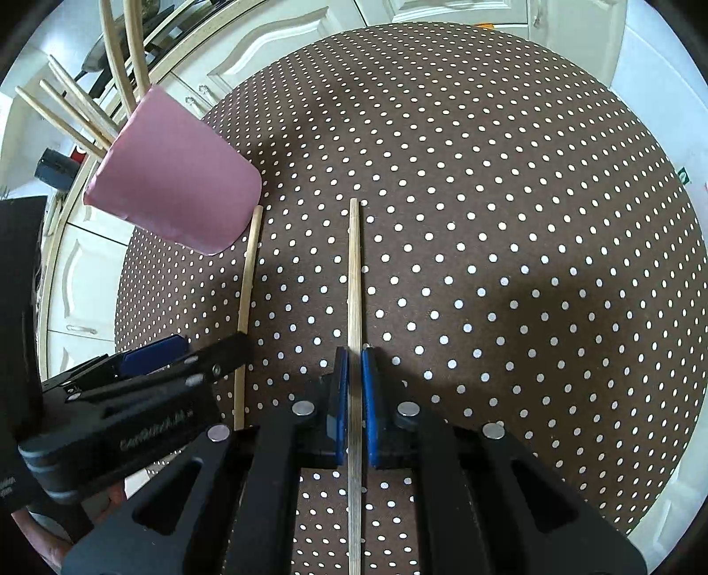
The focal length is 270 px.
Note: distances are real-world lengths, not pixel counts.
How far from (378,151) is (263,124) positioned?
110 mm

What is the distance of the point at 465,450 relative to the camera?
2.41 inches

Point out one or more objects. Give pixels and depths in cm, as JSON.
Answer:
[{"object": "cup", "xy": [177, 190], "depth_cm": 11.9}]

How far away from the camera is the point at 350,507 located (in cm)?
9.2

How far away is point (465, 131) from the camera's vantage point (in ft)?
0.36

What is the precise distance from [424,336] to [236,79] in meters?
0.65

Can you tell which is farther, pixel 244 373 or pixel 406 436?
pixel 244 373

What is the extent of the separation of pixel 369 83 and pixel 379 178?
8.5 cm

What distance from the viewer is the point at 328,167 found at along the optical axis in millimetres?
136

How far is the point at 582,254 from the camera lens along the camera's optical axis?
0.265 ft

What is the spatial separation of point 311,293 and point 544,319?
99 millimetres

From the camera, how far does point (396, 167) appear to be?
121 millimetres

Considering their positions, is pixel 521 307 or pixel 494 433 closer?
pixel 494 433

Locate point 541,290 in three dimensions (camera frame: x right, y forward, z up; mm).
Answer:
(72, 86, -1)

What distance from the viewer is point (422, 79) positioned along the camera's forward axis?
128 mm

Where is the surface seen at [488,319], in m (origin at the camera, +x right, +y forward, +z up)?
(0.050, 0.092, -0.011)

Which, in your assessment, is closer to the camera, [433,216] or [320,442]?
[320,442]

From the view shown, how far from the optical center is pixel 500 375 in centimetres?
8.6
